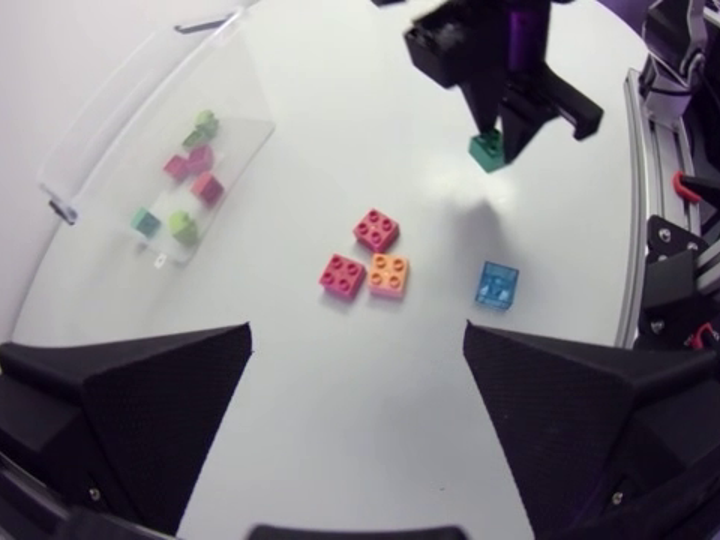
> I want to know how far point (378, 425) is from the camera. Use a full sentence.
Looking through the camera, point (378, 425) is about 26.8cm away.
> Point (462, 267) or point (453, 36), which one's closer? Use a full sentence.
Point (453, 36) and point (462, 267) differ in depth, and the closer of them is point (453, 36).
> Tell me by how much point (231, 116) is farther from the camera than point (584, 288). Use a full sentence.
From the camera, point (231, 116) is more distant than point (584, 288) by 7.2cm.
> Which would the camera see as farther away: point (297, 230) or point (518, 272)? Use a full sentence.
Checking point (297, 230) against point (518, 272), the farther from the camera turns out to be point (297, 230).
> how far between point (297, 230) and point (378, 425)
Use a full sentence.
Measured in 3D, the distance from point (297, 230) to point (378, 425) is 21.2cm.
